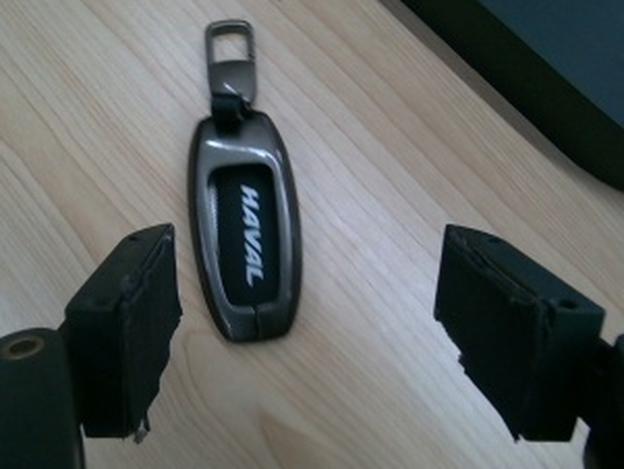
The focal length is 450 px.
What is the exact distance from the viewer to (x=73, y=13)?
192 mm

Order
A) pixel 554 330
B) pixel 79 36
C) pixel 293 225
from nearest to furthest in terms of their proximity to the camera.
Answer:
pixel 554 330 → pixel 293 225 → pixel 79 36

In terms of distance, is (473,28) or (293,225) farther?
(473,28)

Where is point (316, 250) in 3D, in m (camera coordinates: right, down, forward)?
(0.001, 0.006, 0.184)

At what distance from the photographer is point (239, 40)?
0.646 ft

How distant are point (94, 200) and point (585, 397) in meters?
0.172

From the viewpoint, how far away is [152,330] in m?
0.077

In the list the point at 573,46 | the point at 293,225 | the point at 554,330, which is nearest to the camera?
the point at 554,330

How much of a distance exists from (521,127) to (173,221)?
0.505 feet

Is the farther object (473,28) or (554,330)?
(473,28)

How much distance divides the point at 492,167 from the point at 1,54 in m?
0.219

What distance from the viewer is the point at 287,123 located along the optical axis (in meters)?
0.192

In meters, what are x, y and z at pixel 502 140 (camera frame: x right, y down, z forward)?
(0.081, -0.041, 0.201)

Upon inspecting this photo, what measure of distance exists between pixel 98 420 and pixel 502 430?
6.34 inches

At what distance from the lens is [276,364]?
0.570ft

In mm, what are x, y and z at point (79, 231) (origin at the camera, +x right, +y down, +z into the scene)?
(-94, -1, 174)

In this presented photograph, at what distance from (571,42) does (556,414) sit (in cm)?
19.6

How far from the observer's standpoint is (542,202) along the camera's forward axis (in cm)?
19.8

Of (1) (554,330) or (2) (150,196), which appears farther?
(2) (150,196)

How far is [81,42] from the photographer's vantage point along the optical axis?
190 millimetres

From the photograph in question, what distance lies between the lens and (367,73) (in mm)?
201

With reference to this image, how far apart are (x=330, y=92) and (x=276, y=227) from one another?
0.228ft

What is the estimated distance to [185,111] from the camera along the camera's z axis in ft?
0.619
